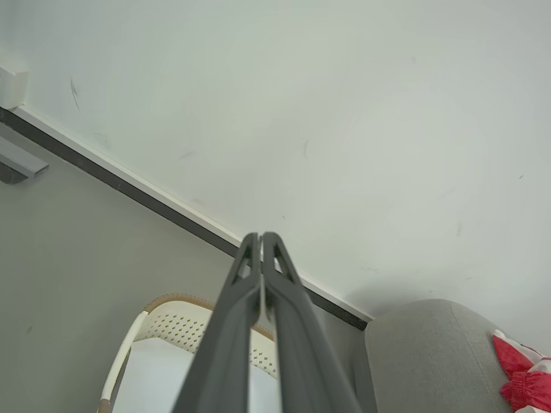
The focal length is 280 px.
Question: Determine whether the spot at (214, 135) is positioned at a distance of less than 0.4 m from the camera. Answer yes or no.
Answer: no

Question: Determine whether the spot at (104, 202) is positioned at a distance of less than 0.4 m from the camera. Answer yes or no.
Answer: no

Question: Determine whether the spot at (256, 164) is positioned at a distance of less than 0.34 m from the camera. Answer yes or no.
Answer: no

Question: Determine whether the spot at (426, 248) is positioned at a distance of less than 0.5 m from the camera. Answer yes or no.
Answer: no

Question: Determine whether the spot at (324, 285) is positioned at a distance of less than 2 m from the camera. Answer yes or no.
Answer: yes

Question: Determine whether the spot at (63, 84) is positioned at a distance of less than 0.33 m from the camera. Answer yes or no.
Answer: no

